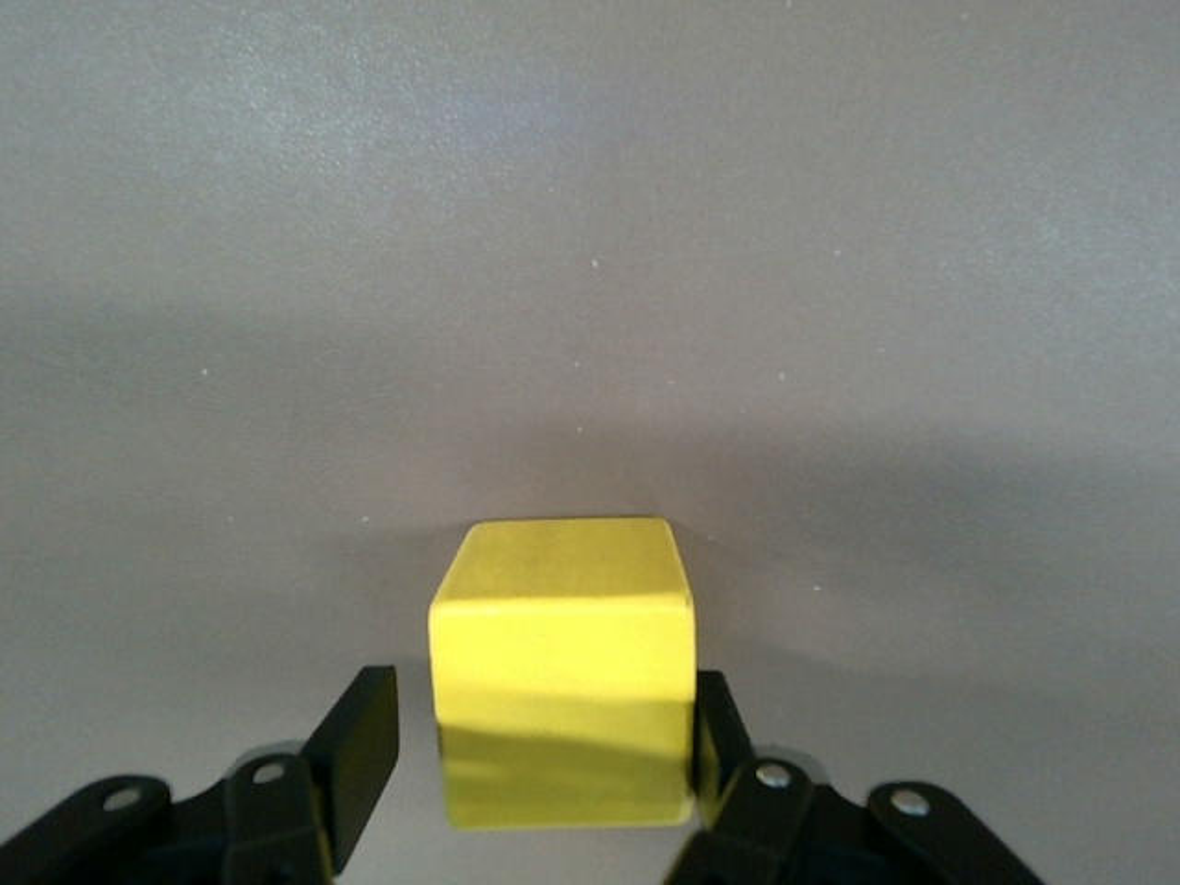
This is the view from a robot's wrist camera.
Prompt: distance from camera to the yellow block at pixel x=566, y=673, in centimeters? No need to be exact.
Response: 13 cm

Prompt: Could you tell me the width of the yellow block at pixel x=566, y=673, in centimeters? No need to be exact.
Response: 5 cm

